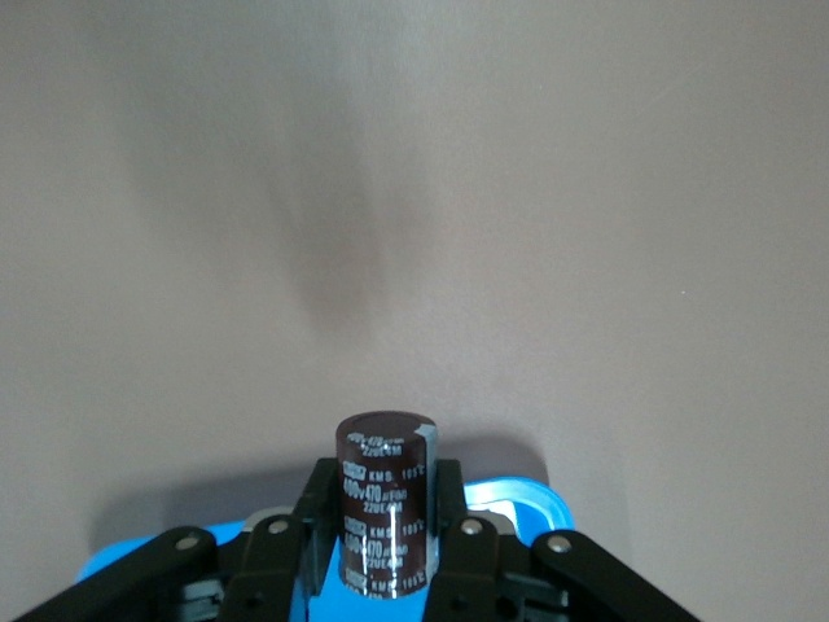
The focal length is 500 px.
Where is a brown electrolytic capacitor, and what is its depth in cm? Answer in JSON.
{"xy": [386, 447], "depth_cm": 13.2}
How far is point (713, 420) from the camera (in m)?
0.292
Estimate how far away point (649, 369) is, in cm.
28.3
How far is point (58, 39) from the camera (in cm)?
23.2
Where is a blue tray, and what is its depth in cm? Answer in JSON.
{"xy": [536, 511], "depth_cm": 26.7}
